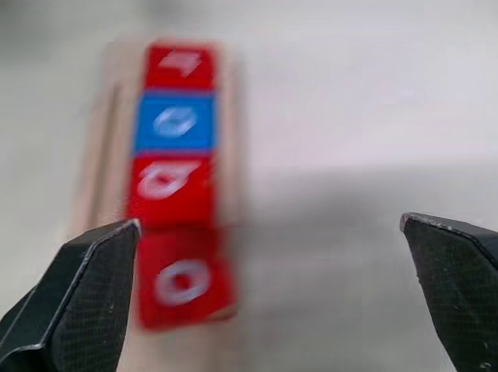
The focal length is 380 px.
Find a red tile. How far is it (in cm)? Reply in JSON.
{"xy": [176, 67], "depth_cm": 17.5}
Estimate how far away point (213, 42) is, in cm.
19.2
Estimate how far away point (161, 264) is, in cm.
13.1
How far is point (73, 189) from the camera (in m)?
0.149
